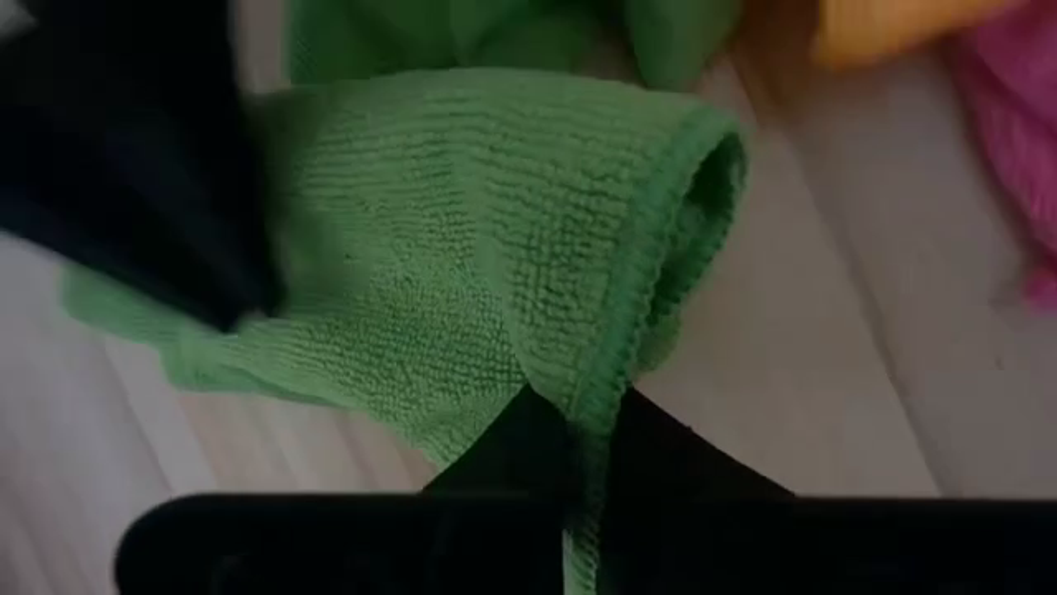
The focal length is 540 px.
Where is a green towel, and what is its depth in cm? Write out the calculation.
Position in the image: (354, 38)
Endpoints: (288, 45), (719, 45)
Size in the image = 719 - 288 = 431 px
True size: about 11.3 cm
Distance from the camera = focal length * true size / size in the image = 540 * 11.3 / 431 = 14.2 cm
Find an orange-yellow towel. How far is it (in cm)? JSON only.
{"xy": [867, 27], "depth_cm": 9.2}
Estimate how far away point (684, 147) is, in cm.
8.0
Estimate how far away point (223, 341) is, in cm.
14.3
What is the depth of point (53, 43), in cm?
7.9
